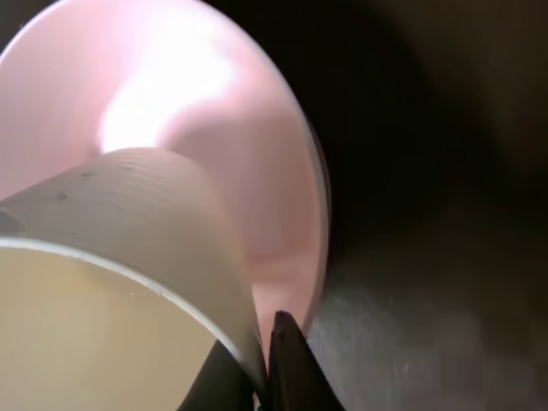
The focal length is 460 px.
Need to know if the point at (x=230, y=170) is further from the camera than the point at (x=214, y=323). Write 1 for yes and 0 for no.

1

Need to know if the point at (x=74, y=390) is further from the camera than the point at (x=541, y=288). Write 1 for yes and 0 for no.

0

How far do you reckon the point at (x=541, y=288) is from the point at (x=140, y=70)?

I'd say 12.9 centimeters.

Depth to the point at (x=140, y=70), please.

Around 13.4 centimeters.

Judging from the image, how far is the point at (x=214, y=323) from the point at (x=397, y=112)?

Roughly 9.1 centimeters.

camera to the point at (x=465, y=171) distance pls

The camera is 13.3 centimeters from the point at (x=465, y=171).

